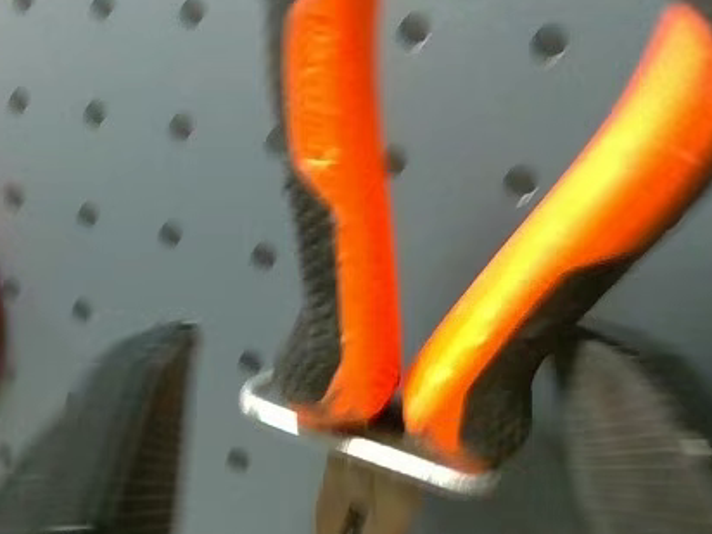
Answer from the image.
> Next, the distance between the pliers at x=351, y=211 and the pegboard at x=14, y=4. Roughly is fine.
12 cm.
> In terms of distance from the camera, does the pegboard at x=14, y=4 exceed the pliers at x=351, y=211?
Yes.
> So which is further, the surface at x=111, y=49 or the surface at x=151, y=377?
The surface at x=111, y=49.
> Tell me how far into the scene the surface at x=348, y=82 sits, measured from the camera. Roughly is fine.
7 cm.
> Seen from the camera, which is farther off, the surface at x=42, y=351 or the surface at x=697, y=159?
The surface at x=42, y=351.
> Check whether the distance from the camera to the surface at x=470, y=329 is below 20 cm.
Yes.
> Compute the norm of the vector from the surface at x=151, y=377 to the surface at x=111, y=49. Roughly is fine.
10 cm.
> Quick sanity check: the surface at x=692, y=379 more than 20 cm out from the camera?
No.
